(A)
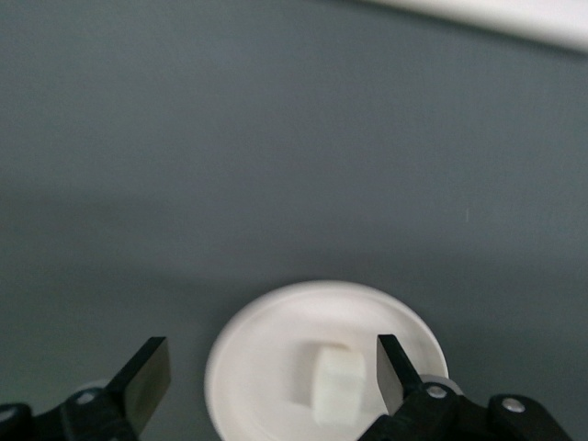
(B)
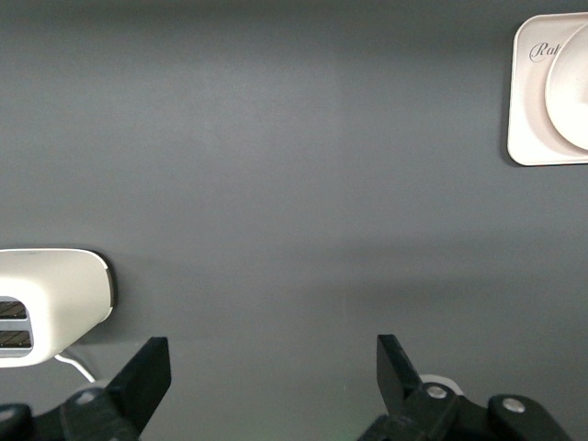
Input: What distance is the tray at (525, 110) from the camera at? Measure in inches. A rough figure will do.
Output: I'd say 22 inches.
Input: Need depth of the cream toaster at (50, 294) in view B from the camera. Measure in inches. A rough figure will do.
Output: Looks like 19 inches.
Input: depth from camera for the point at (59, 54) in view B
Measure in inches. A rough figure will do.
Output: Somewhere near 22 inches.
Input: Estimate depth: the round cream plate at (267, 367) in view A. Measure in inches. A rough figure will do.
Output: Around 12 inches.
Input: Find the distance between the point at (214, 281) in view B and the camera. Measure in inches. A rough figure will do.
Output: I'd say 25 inches.
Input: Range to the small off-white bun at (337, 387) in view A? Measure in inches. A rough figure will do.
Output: The camera is 12 inches from the small off-white bun at (337, 387) in view A.
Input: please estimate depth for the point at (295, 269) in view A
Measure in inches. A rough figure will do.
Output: Close to 12 inches.
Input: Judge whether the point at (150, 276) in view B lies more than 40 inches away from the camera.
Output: No.
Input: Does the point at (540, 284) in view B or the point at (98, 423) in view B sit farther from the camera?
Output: The point at (540, 284) in view B.
